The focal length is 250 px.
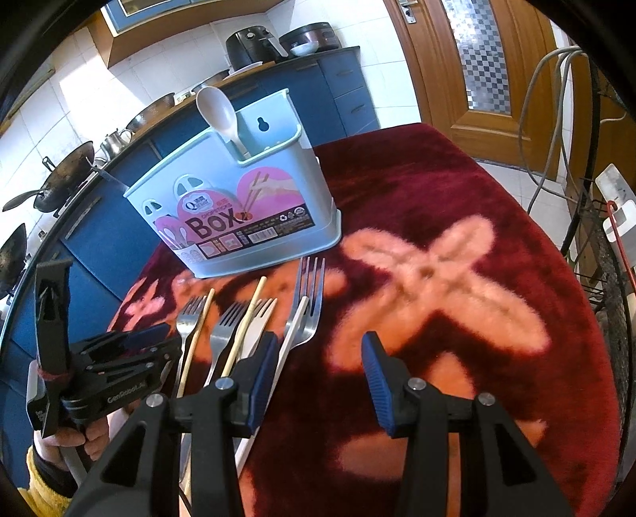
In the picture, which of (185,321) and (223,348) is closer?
(223,348)

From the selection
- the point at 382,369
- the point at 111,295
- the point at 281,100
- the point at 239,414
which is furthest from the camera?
the point at 111,295

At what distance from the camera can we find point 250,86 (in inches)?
25.82

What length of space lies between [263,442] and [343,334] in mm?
88

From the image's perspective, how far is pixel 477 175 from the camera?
0.723ft

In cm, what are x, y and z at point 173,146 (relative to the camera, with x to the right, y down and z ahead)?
(-43.3, -38.7, 55.6)

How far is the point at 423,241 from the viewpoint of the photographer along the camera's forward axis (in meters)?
0.189

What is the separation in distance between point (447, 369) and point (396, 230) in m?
0.132

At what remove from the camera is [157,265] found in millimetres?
354

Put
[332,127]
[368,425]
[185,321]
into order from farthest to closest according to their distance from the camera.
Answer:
[332,127], [185,321], [368,425]

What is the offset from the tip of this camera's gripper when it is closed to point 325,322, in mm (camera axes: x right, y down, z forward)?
(4, -5, 38)

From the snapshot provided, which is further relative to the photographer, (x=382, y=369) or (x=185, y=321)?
(x=185, y=321)

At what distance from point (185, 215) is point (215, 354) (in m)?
0.126

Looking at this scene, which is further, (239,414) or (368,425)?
(368,425)

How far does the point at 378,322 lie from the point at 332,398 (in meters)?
0.056

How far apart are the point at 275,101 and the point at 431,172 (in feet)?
0.629

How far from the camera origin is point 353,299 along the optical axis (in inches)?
6.76

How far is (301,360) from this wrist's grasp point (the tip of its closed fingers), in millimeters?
33

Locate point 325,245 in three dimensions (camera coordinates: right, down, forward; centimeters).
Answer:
(0.6, -2.8, 22.7)

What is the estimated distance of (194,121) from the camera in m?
0.575

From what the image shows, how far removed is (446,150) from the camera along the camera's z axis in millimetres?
273

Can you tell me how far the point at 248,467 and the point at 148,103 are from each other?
4.510 ft

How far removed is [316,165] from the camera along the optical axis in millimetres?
203

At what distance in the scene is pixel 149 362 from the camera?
14.1 centimetres

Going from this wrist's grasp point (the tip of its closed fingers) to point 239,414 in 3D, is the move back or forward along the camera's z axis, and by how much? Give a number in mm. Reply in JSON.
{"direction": "back", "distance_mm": 62}

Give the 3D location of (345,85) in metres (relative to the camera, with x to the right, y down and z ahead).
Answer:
(0.140, -1.019, 1.009)

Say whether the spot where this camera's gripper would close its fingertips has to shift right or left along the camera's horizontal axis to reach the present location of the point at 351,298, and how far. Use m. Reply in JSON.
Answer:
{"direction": "right", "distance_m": 0.022}
